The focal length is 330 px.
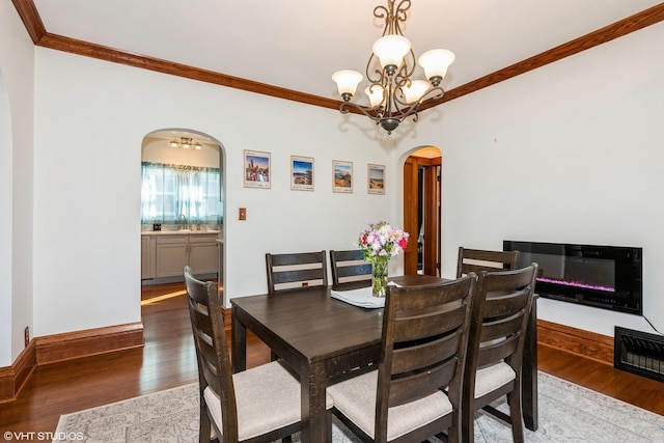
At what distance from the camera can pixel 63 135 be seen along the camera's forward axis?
111 inches

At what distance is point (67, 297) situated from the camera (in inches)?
112

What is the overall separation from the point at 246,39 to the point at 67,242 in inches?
92.2

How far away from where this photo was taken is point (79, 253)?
114 inches

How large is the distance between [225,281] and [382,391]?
276cm

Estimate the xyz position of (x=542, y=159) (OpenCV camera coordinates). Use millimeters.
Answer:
(2027, -601, 3143)

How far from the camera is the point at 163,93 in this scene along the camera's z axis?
3230 millimetres

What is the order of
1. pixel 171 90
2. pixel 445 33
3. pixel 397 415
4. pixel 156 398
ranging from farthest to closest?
pixel 171 90 > pixel 445 33 > pixel 156 398 > pixel 397 415

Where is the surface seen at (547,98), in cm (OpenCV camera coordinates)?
(204, -117, 309)

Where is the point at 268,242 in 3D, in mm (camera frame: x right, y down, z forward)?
(-746, 243, 3811)

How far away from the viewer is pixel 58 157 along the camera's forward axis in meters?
2.79

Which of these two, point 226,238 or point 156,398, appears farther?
point 226,238

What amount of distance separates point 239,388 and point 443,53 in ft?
6.85

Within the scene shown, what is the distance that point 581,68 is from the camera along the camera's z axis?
2.86m

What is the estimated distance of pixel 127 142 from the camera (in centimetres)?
307

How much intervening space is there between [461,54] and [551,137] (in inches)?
45.4

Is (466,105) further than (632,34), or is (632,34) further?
(466,105)

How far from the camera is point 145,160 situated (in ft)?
19.4

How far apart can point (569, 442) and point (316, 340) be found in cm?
160

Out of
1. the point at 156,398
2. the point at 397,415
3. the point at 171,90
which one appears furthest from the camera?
the point at 171,90

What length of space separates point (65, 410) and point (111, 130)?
227 centimetres

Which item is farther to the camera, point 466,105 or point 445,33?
point 466,105

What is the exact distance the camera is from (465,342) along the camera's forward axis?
1.33 m
